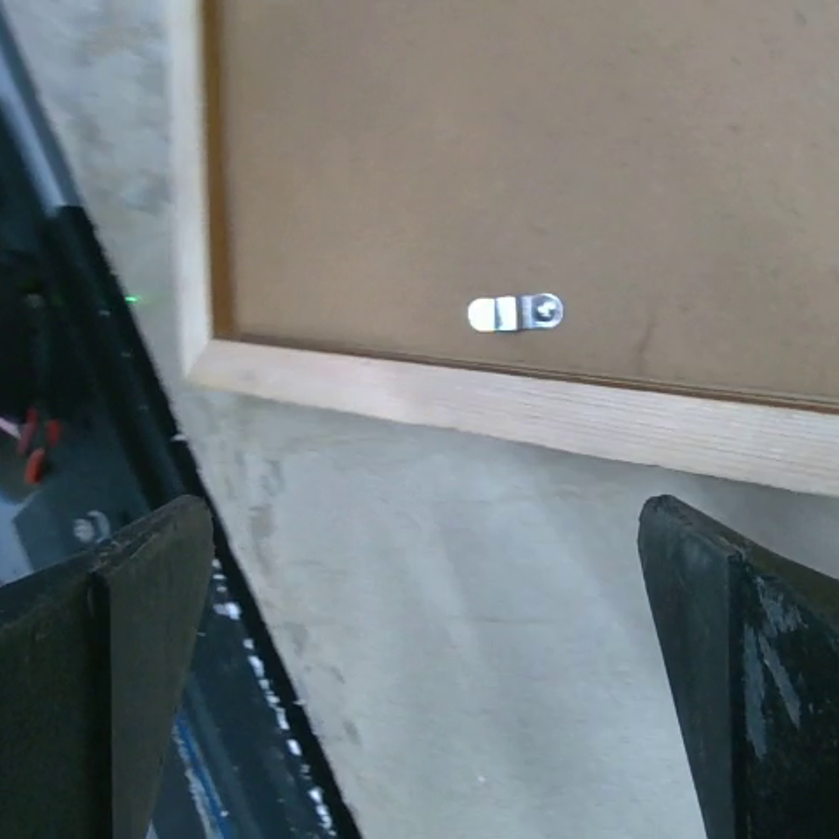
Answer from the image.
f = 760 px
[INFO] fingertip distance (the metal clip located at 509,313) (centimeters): 5.7
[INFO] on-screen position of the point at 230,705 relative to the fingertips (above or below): below
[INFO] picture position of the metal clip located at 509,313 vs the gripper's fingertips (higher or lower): higher
